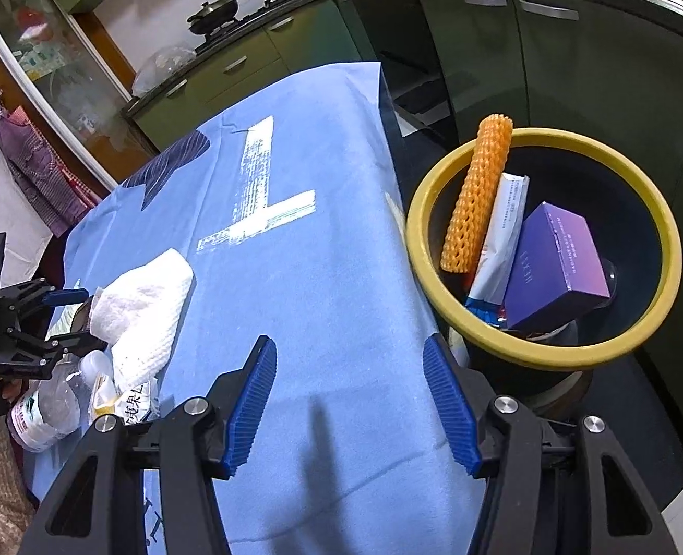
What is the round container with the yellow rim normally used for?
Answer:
It is normally used for holding rubbish.
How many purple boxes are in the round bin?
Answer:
One
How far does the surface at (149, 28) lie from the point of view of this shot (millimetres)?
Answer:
1306 mm
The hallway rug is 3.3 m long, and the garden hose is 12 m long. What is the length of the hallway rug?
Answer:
The hallway rug is 3.3 m long.
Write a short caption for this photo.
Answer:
A gripper reaches over a table with a blue cover, beside a yellow-rimmed bin in a kitchen.
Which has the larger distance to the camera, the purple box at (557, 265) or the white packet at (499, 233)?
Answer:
the white packet
